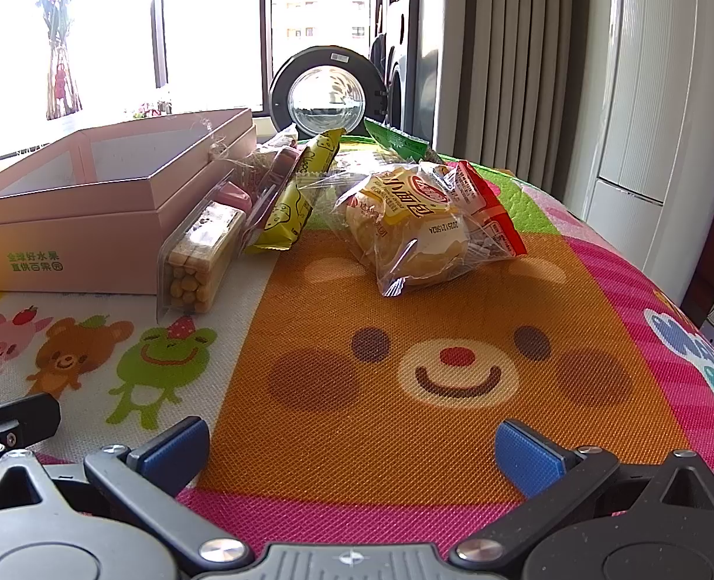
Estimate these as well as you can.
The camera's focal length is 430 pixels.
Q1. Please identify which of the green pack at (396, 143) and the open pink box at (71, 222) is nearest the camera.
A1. Should be the open pink box.

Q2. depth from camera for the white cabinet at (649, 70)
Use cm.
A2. Estimated at 54.8cm.

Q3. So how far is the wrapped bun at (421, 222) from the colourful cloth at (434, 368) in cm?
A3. Close to 7.4cm.

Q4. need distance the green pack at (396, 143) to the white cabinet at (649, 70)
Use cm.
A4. 58.0cm or so.

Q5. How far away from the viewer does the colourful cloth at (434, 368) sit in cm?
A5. The colourful cloth at (434, 368) sits about 18.2cm away.

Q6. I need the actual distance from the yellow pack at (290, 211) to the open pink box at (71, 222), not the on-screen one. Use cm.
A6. Best guess: 13.2cm.

